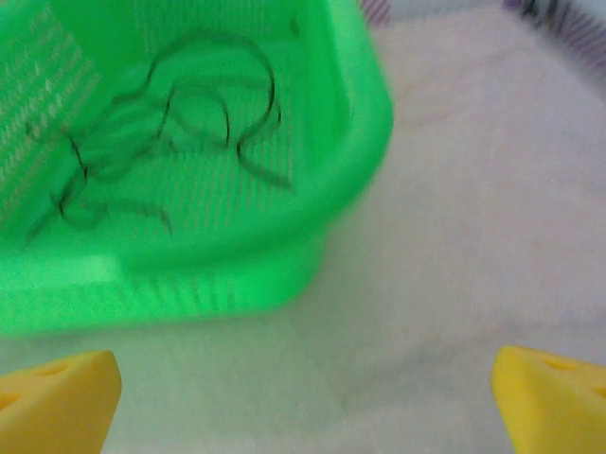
Is the tool tip left of the green basket @ (365, 113)?
yes

Estimate how much forward motion is left before the fingertips draw level with the green basket @ (365, 113).
2.3 inches

In the end effector's frame, what's the up/down move from the current aim to the green basket @ (365, 113)?
up: 2.1 inches

